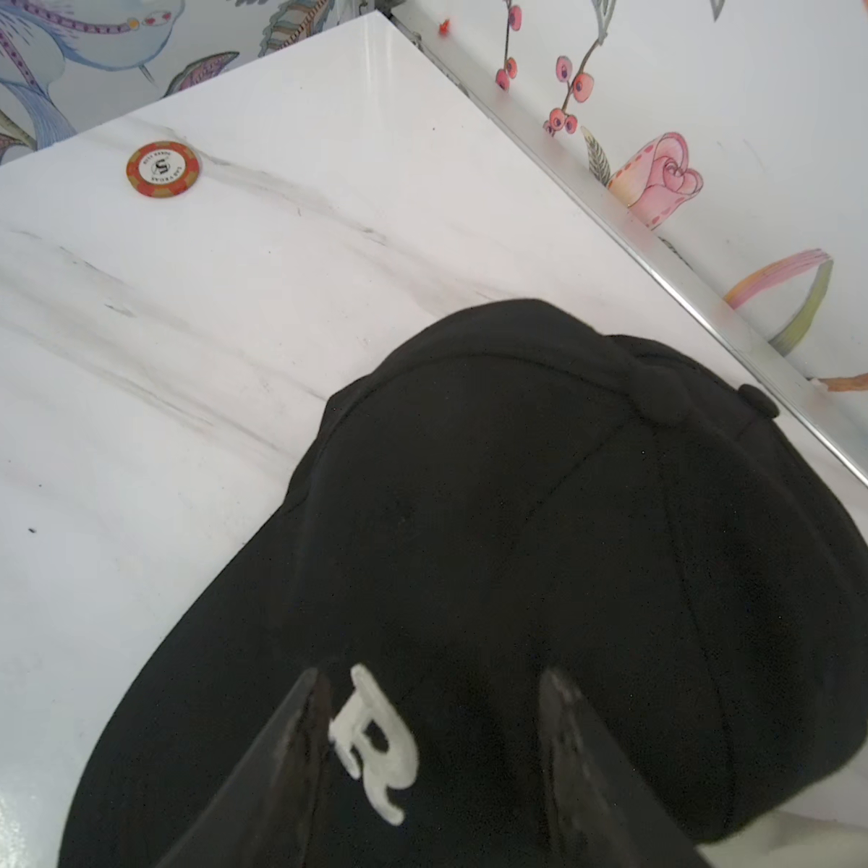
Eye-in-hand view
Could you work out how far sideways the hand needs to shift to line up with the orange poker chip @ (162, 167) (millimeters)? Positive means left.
163
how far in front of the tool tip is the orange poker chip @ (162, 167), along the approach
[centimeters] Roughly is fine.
26
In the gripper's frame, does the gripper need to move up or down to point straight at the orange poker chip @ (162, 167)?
up
